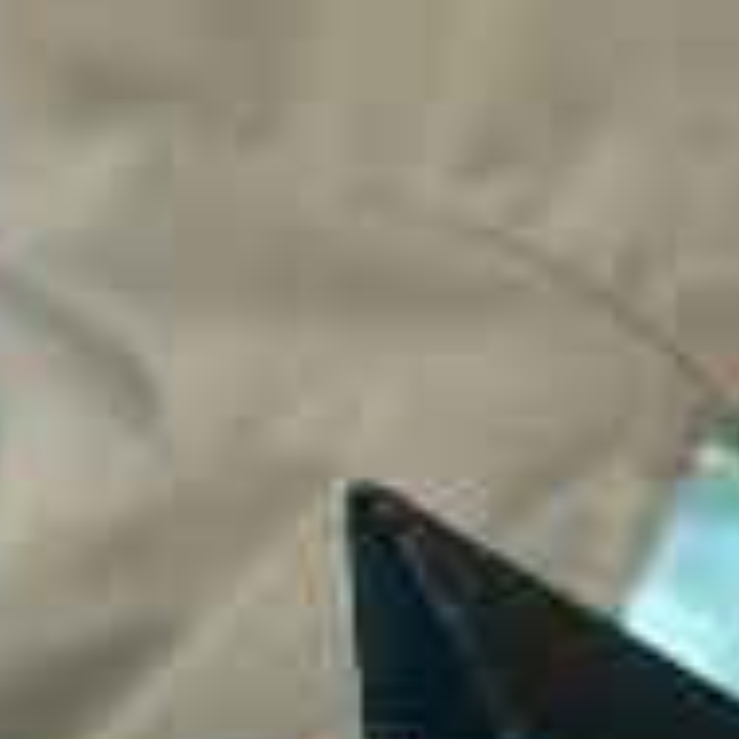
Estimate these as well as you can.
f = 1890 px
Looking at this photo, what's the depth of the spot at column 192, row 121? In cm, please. About 25.5 cm.
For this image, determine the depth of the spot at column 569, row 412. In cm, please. About 36.8 cm.
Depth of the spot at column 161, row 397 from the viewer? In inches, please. About 11.6 in.
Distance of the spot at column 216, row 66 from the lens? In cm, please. About 25.0 cm.
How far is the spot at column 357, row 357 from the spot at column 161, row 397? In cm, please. About 3.6 cm.
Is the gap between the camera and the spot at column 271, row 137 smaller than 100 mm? No.
